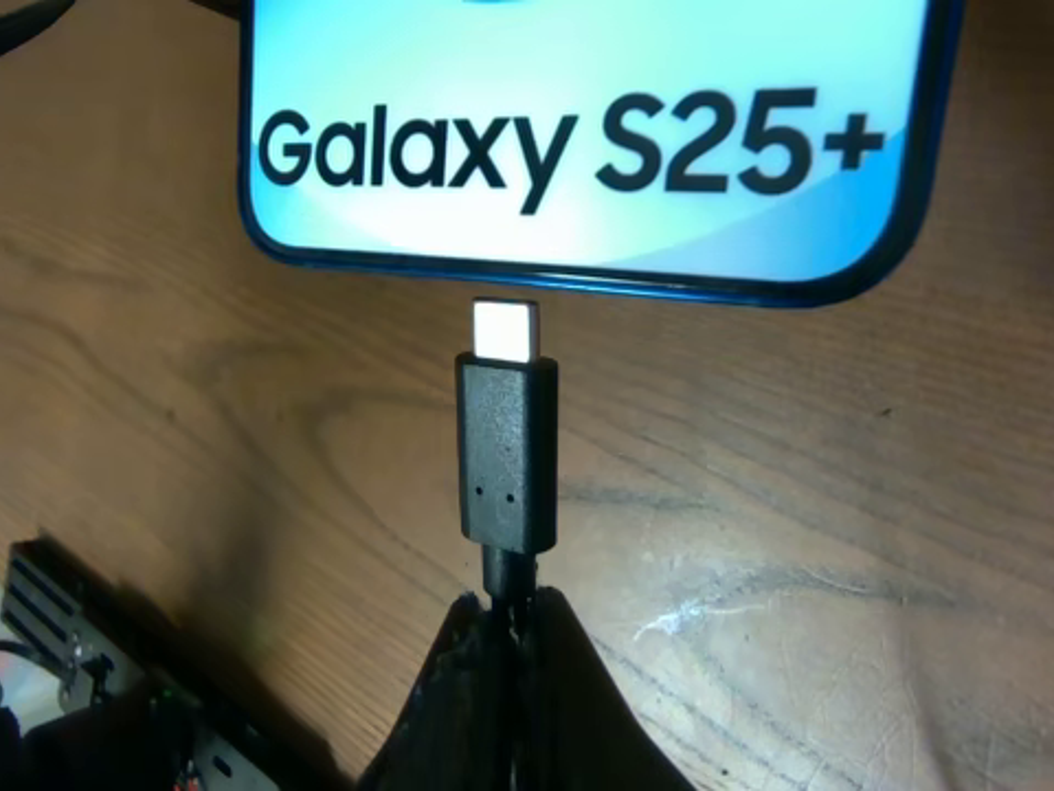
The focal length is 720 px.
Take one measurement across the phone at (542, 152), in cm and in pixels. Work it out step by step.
Actual size: about 7.6 cm
Edge pixels: (240, 152), (936, 152)
Size in the image = 936 - 240 = 696 px
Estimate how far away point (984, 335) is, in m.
0.216
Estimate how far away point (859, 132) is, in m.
0.061
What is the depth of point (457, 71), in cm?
7.6
